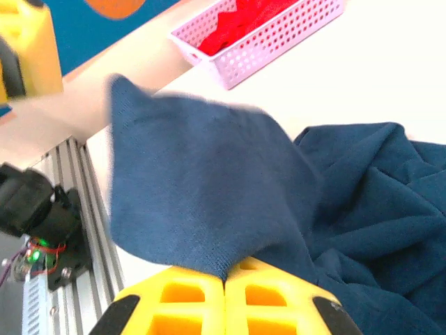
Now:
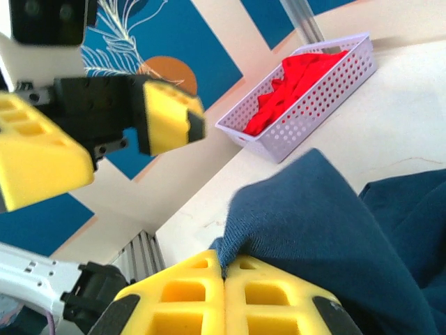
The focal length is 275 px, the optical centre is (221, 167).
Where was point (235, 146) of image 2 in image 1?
[185, 63]
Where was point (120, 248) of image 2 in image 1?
[44, 152]
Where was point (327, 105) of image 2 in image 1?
[288, 40]
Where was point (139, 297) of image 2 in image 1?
on the gripper
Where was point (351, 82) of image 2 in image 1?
[316, 20]
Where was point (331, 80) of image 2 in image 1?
[297, 13]
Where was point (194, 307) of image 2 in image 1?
on the gripper
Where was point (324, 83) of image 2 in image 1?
[290, 14]
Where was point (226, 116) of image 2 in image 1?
[181, 26]
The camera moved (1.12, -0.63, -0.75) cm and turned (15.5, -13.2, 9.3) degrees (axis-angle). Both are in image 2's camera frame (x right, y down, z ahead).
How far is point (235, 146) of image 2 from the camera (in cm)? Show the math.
Same point in image 1: (185, 63)
Lens distortion: small
Without the rotation = (185, 63) rotated by (-15.5, 13.2, -9.3) degrees = (240, 144)
Shift in x = 240 - 235 = 5 px, too small to triangulate
Depth by eye ≈ 79.5 cm
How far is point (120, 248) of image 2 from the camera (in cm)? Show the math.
Same point in image 1: (44, 152)
Lens distortion: small
Without the rotation = (44, 152) rotated by (-15.5, 13.2, -9.3) degrees = (125, 247)
Shift in x = 125 - 120 = 5 px, too small to triangulate
Depth by eye ≈ 74.5 cm
